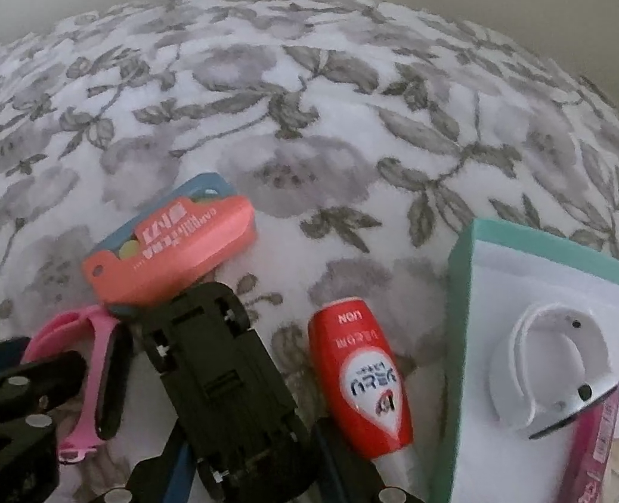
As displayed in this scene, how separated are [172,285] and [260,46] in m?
0.19

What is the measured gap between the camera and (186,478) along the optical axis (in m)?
0.08

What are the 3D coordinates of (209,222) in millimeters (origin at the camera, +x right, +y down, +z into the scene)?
(-37, -12, 135)

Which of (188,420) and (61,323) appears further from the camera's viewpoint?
(61,323)

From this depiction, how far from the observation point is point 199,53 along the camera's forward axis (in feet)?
0.80

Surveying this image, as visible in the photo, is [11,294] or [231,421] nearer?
[231,421]

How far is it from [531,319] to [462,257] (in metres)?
0.04

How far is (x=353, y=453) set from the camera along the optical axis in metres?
0.09

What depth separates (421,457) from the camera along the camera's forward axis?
11.1 centimetres

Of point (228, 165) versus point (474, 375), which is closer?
point (474, 375)

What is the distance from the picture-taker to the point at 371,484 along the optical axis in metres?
0.08

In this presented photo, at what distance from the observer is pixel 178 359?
10.3 cm

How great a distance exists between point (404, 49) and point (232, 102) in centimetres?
14.7

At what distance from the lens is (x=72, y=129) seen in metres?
0.20

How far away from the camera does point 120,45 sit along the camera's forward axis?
0.28m

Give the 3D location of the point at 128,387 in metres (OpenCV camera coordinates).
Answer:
(-0.069, 0.050, 0.120)

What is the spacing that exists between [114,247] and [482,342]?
151 mm

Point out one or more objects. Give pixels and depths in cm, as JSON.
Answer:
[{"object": "toy car", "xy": [228, 394], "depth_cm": 9.9}]
